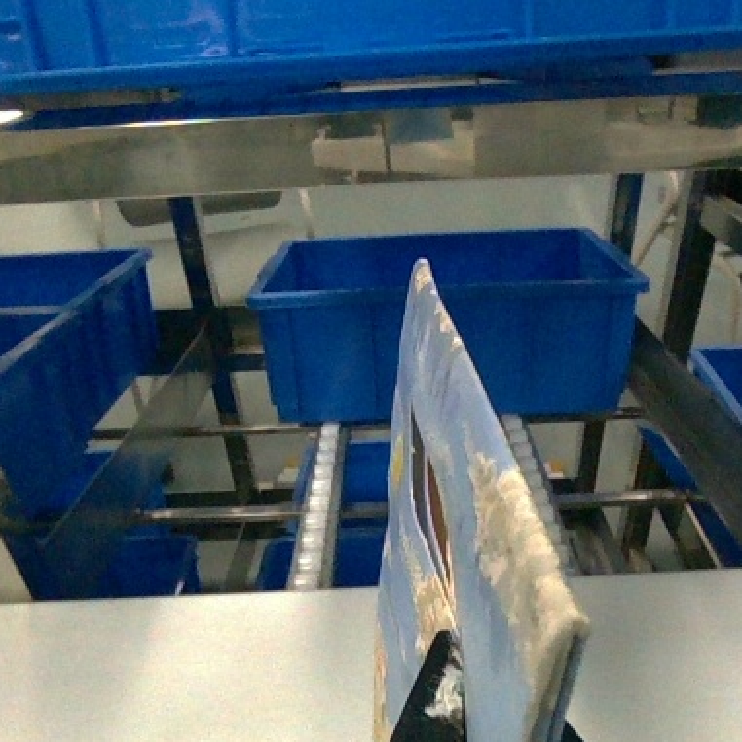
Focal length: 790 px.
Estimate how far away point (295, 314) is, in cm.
94.6
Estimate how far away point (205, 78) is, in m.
0.361
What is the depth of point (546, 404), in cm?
99.8
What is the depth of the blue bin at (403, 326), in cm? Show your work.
Actual size ≈ 45.3 cm
Endpoints: (261, 331), (634, 319)
Size in the image = √((634 - 261)² + (331 - 319)²) = 373 px
Distance = focal length · actual size / size in the image = 790 · 45.3 / 373 = 95.9 cm
